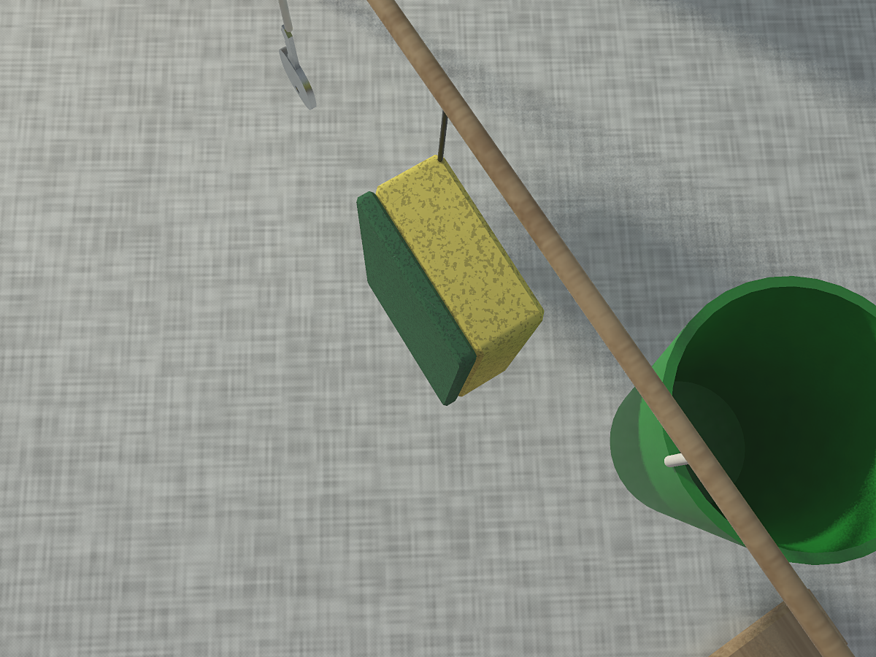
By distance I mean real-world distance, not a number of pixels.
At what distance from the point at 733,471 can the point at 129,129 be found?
0.348 m

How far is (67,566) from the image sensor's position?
0.393m

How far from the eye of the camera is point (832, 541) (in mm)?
223

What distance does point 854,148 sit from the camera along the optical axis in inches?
18.12

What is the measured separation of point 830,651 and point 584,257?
10.93 inches

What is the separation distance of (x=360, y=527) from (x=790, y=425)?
209 mm

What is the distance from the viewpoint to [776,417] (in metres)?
0.292

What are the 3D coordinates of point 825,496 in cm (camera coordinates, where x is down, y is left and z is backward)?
(5.2, -12.0, -25.3)

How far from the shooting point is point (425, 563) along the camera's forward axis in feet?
1.316

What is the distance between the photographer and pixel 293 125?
1.470 ft

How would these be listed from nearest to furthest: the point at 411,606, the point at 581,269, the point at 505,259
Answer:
the point at 581,269 → the point at 505,259 → the point at 411,606

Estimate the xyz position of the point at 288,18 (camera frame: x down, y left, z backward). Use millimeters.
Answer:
(-127, 61, -335)

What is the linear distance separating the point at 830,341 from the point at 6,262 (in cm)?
38.6

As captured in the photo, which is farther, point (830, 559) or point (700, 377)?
point (700, 377)

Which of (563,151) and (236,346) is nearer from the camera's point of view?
(236,346)

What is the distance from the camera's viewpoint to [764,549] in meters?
0.189

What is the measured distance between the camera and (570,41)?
18.38 inches
